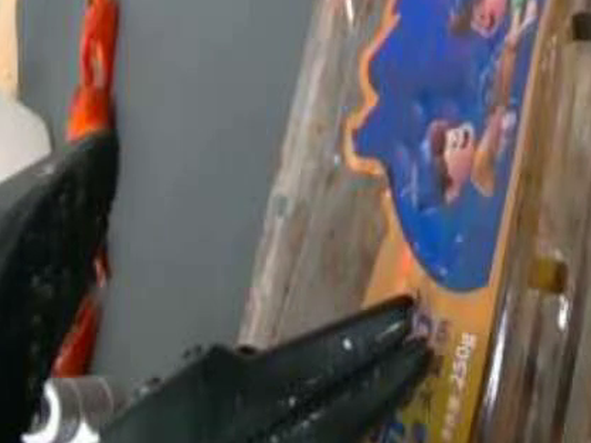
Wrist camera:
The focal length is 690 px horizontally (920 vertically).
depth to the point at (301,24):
25.8 centimetres.
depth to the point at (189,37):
33.1 centimetres.
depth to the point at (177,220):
30.4 centimetres.
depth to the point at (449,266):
13.6 centimetres.
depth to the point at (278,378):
13.2 centimetres.
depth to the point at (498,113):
13.3 centimetres.
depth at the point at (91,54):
40.0 centimetres.
